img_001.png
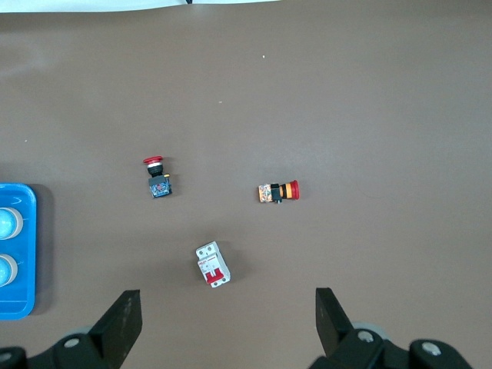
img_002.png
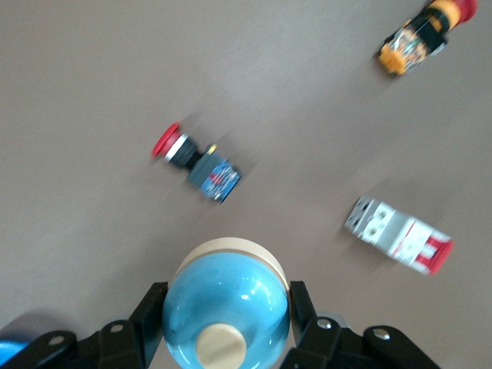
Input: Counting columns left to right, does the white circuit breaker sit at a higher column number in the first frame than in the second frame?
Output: no
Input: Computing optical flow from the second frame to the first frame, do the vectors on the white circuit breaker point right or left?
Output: left
